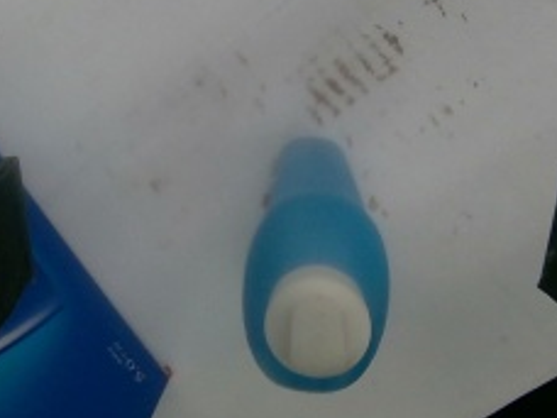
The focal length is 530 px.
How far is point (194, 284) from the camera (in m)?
0.367
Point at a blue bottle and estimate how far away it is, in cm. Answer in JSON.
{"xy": [313, 267], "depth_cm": 17.1}
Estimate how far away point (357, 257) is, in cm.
18.0
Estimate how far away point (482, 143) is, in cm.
33.0
